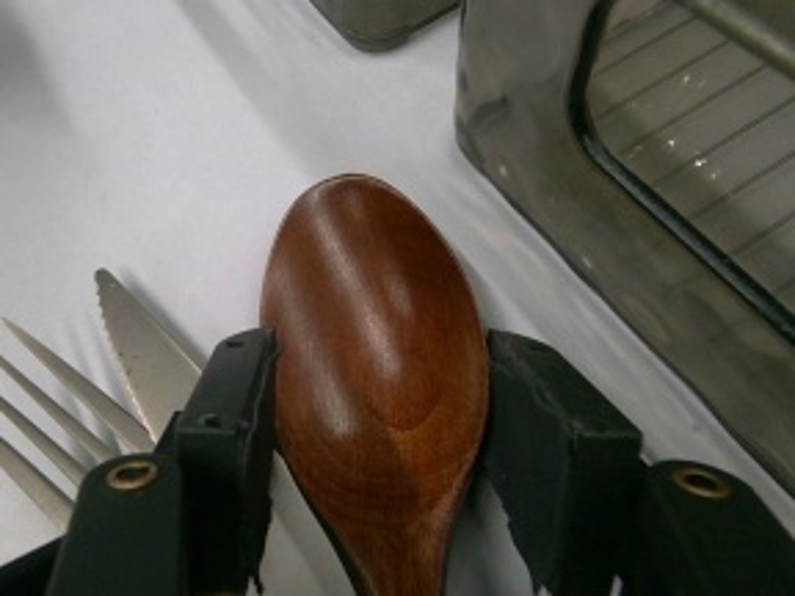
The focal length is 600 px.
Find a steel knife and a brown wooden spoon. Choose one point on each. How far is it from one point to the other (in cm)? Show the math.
Steel knife: at (139, 343), depth ≈ 12.3 cm
Brown wooden spoon: at (376, 332), depth ≈ 8.8 cm
Offset across the image ≈ 4.5 cm
Depth offset = 12.3 − 8.8 = 3.5 cm
Distance = √(offset across the image² + depth offset²) = √(4.5² + 3.5²) = 5.7 cm
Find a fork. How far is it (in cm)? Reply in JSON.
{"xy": [37, 431], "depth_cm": 12.6}
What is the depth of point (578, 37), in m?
0.084
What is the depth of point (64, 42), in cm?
17.9
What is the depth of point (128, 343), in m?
0.123
